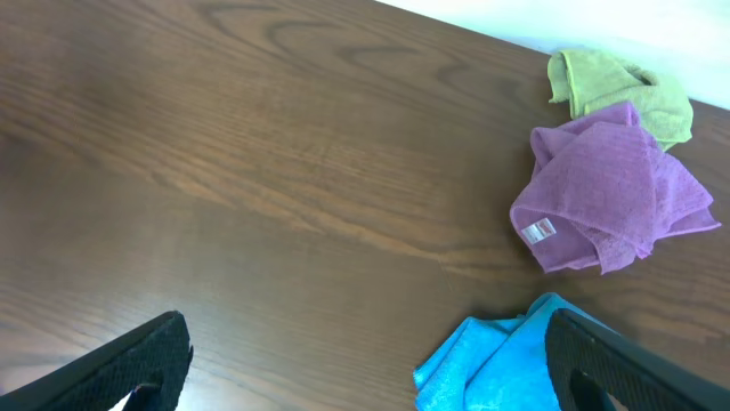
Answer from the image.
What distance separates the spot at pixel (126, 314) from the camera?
It's roughly 37.3 cm from the lens.

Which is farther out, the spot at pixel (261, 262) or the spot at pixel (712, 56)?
My answer is the spot at pixel (712, 56).

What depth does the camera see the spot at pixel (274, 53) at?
48.6 cm from the camera.

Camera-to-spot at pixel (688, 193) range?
The camera is 45.7 cm from the spot at pixel (688, 193).

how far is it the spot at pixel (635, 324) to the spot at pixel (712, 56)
Around 36.7 cm.

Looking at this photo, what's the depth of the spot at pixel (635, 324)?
Its depth is about 42.8 cm.

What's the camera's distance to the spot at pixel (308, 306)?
Depth: 39.5 cm.

